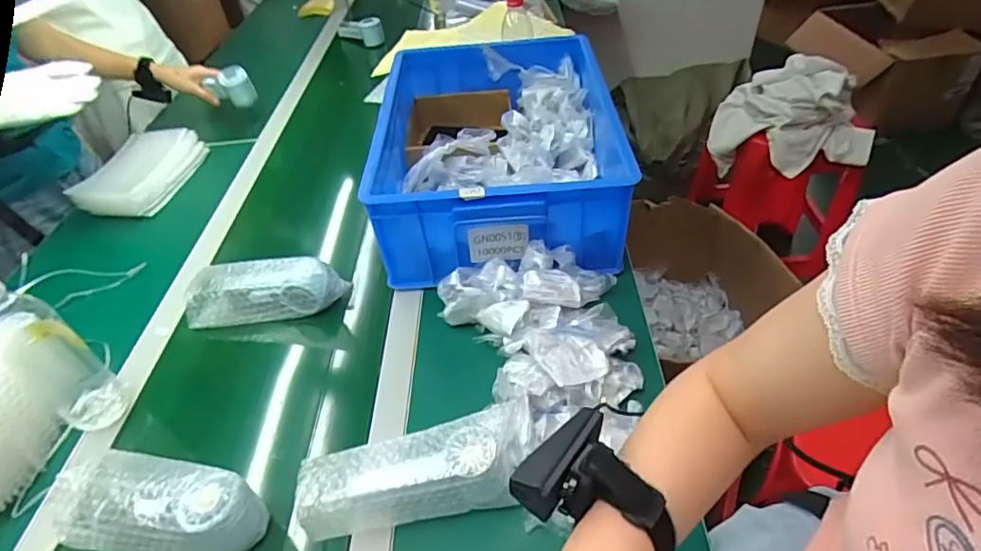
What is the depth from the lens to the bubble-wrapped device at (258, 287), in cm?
75.5
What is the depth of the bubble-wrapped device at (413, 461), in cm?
53.5
